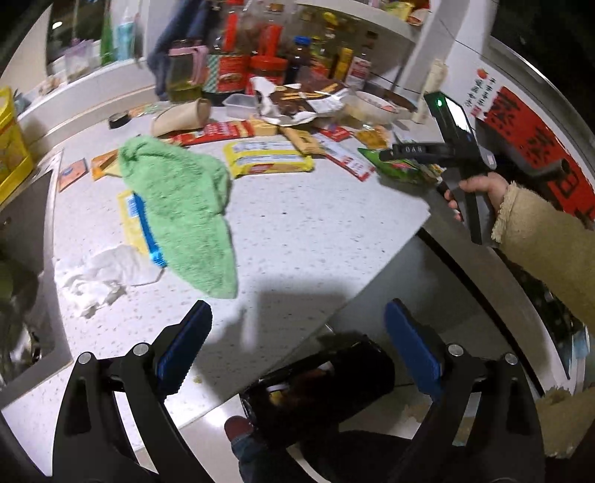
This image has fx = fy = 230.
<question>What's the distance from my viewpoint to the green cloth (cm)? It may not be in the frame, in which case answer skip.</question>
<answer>20.6 centimeters</answer>
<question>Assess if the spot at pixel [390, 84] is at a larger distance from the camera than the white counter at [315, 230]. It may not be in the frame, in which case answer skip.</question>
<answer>yep</answer>
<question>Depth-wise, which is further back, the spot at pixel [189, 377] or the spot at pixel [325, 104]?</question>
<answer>the spot at pixel [325, 104]</answer>
